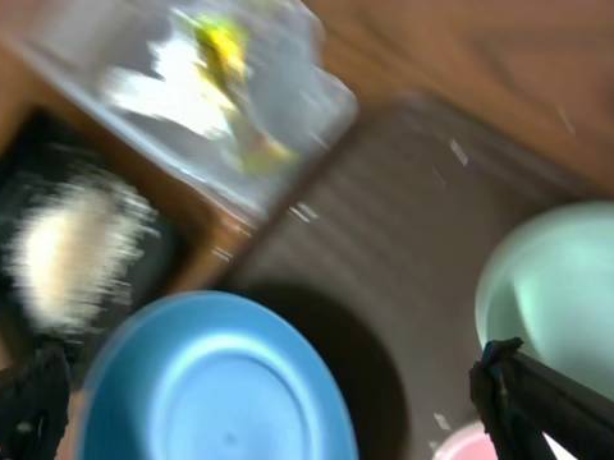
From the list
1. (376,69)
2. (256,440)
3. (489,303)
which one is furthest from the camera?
(376,69)

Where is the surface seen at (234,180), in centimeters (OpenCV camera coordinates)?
(-6.3, -4.2, 35.2)

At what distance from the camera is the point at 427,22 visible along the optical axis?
0.351 metres

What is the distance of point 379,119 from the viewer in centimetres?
33.4

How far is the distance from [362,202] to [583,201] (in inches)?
5.49

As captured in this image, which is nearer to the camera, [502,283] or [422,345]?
[502,283]

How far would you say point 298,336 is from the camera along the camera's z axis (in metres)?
0.264

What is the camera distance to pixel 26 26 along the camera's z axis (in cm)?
40.2

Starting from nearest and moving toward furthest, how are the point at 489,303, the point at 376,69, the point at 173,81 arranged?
the point at 489,303 → the point at 173,81 → the point at 376,69

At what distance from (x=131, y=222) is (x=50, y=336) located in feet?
0.442

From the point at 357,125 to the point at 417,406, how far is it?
0.210 meters

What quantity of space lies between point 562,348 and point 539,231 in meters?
0.070

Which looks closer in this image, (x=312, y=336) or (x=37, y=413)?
(x=37, y=413)

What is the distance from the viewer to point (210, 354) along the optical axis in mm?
320

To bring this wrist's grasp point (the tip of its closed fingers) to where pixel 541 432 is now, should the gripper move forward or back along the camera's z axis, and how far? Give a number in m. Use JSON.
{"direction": "back", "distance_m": 0.019}

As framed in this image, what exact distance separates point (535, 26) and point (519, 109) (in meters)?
0.069

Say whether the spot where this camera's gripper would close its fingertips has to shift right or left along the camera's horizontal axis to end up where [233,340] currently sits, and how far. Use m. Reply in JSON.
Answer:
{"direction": "left", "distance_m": 0.047}

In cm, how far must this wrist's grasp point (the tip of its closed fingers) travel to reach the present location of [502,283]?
19.7

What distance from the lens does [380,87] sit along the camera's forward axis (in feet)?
1.137

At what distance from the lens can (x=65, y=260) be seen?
392mm

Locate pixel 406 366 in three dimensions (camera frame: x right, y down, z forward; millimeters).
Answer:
(65, 90, 283)

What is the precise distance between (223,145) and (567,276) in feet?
0.818

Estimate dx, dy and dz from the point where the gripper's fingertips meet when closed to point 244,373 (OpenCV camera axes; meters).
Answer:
(-0.038, 0.075, 0.218)

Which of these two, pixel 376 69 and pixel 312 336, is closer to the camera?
pixel 312 336

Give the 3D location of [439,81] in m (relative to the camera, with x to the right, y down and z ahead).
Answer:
(0.102, -0.116, 0.333)

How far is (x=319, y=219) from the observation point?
0.329 m

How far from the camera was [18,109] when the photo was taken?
48.6 cm
